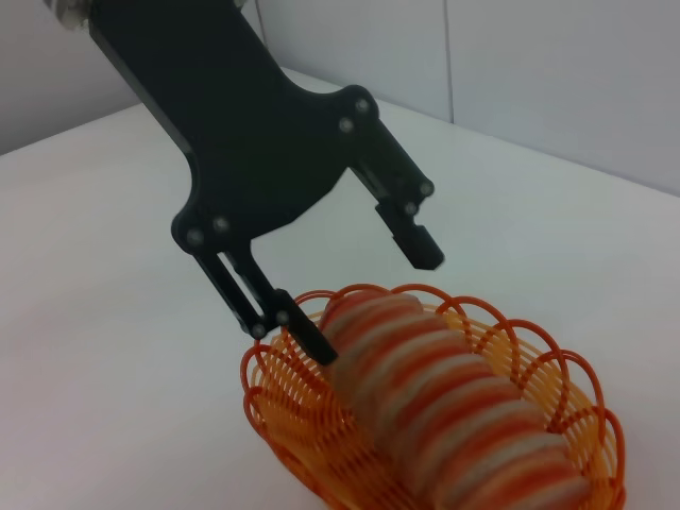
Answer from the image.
Given the spot at pixel (633,255) and the spot at pixel (193,474), return the one farther from the camera. Return JSON.
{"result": "spot at pixel (633,255)"}

Let me know how far beyond the spot at pixel (601,223) the spot at pixel (414,26) sits along the viewing direction. Answer in inches. Return JSON.
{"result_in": 7}

What depth would a depth sensor at the camera report for the spot at pixel (63,262) (inches)? Return JSON.
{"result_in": 24}

Is the spot at pixel (151,269) at less than 40 inches from the camera? Return JSON.
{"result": true}

depth of the spot at pixel (115,219)
Answer in inches. Return JSON.
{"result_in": 26}

